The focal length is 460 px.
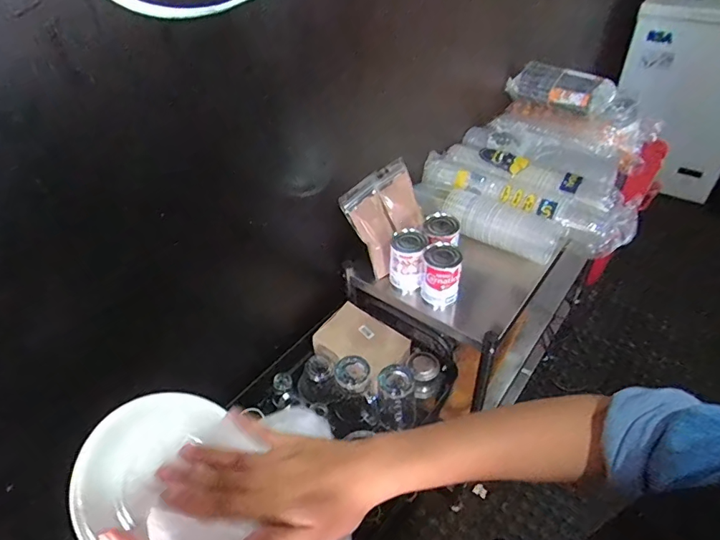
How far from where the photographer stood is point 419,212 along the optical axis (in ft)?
3.317

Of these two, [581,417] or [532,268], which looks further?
[532,268]

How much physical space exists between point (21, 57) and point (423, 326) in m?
0.725

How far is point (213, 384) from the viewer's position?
82.8 centimetres

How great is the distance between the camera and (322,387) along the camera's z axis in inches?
34.68

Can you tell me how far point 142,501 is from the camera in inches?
12.99

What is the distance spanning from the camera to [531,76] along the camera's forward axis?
1298mm

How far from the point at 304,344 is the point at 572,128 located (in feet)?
2.981

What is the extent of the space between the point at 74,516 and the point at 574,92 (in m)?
1.348

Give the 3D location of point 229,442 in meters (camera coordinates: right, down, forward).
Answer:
(-0.108, 0.143, 0.384)

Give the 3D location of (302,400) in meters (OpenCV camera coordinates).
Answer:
(-0.107, 0.244, 0.866)

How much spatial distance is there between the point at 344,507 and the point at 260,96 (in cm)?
57.1

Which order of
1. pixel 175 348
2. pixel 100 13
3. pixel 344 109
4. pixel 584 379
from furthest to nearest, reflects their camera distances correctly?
pixel 584 379 > pixel 344 109 > pixel 175 348 > pixel 100 13

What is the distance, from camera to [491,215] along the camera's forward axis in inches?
38.54

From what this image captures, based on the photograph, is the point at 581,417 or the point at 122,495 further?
the point at 581,417

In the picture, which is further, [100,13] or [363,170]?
[363,170]

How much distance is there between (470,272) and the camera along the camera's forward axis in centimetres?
102.2

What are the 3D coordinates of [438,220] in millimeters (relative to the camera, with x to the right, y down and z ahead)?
(158, -99, 932)

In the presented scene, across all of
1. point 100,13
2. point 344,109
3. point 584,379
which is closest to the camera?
point 100,13

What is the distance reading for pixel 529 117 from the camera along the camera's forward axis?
51.35 inches

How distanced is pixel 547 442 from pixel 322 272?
642 mm

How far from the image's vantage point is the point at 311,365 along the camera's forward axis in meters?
0.897

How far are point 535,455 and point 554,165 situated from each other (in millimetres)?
936
